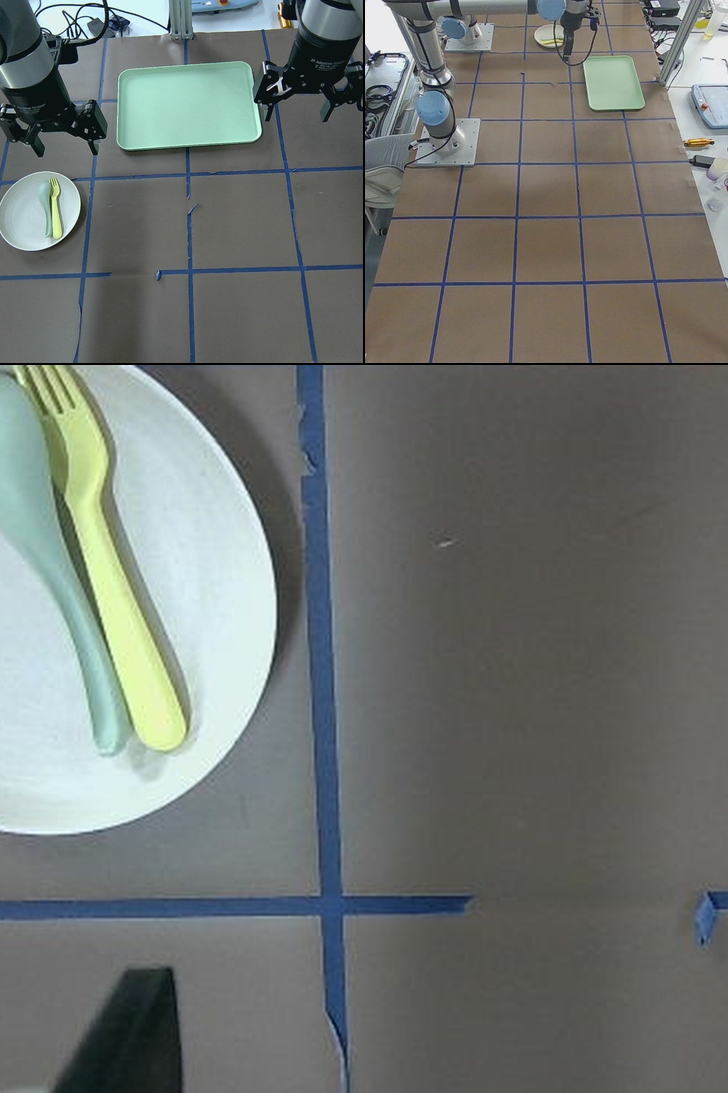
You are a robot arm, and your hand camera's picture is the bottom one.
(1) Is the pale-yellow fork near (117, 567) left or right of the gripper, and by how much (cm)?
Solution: Left by 13.3 cm.
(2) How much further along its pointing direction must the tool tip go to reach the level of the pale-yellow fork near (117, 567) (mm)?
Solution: About 260 mm.
